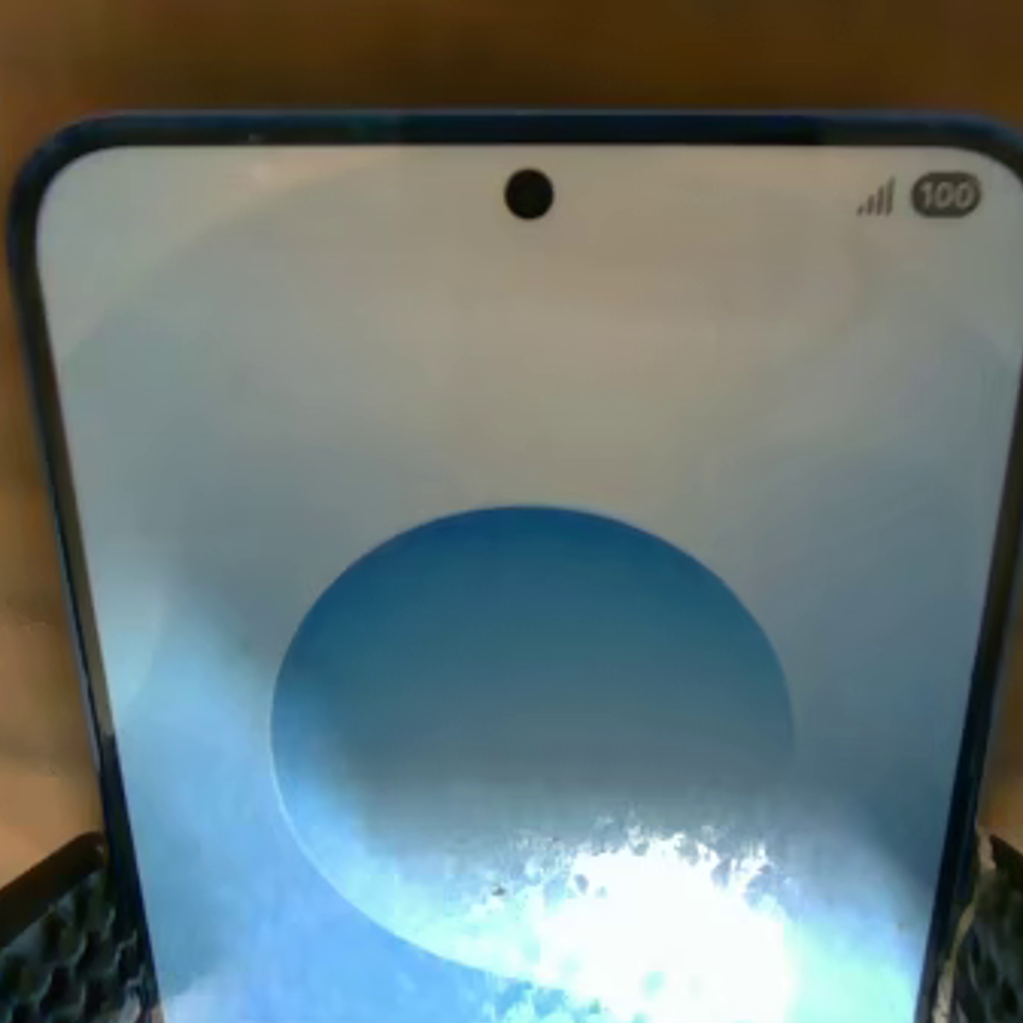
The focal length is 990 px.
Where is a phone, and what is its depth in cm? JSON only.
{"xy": [544, 396], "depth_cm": 6.8}
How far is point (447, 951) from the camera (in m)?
0.085
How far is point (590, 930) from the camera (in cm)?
8.4
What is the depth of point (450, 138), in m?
0.063
